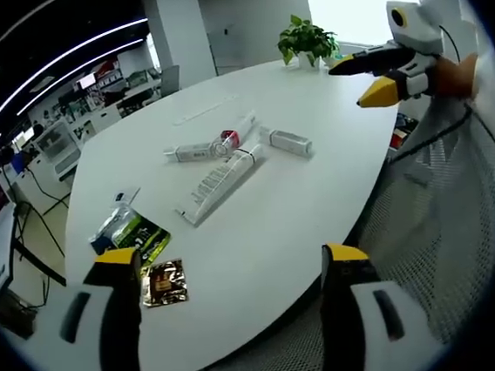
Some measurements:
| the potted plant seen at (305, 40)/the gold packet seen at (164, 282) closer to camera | The gold packet |
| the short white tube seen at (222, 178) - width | 1.6 inches |
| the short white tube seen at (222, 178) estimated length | 6.2 inches |
